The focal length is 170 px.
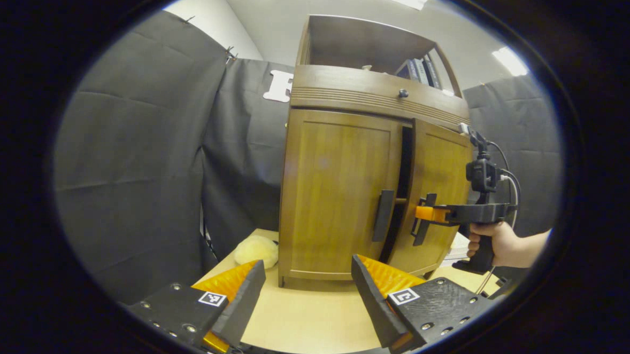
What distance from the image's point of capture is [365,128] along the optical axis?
39.1cm

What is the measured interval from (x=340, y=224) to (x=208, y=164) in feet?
2.774

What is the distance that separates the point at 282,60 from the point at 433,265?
2.372m

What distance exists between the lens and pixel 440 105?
14.87 inches

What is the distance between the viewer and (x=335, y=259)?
0.451 m

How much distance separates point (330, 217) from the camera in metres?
0.427

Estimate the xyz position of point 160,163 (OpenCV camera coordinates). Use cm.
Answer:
(-70.4, -6.7, 54.0)

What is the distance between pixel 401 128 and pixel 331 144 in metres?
0.197

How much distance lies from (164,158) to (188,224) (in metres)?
0.409

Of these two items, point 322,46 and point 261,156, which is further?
point 261,156

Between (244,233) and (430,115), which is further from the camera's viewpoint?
(244,233)

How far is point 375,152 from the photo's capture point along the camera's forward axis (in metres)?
0.400

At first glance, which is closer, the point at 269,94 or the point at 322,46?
the point at 322,46

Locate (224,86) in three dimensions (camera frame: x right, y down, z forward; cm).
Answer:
(-59.7, -69.2, 88.2)

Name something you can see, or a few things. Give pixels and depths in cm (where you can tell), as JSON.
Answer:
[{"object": "table", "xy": [307, 311]}, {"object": "shoe cabinet", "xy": [338, 193], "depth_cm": 41.6}]

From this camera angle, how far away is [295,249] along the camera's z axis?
17.54 inches

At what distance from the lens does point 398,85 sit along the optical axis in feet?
1.244

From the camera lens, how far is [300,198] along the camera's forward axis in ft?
1.374
